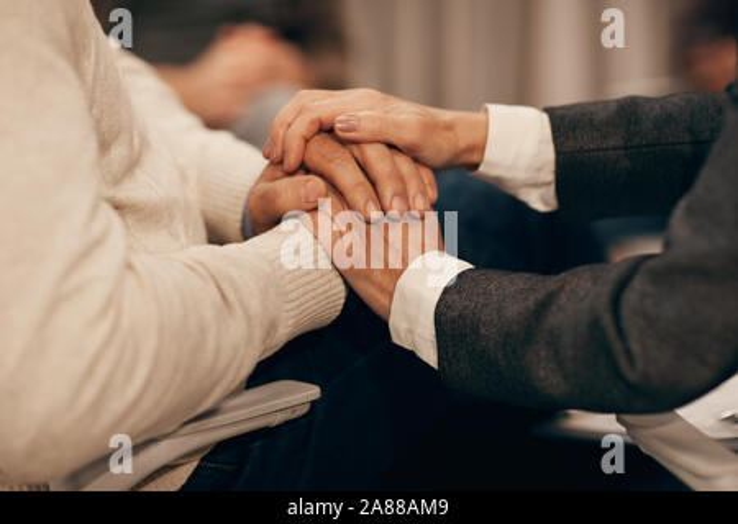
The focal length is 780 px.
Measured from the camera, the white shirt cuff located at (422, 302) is 65 centimeters away.
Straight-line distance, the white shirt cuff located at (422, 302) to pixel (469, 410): 30 centimeters.
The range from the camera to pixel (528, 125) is 81 centimeters.
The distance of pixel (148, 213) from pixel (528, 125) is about 39 centimeters.
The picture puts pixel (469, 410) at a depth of 91 centimeters.
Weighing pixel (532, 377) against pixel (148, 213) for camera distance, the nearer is pixel (532, 377).
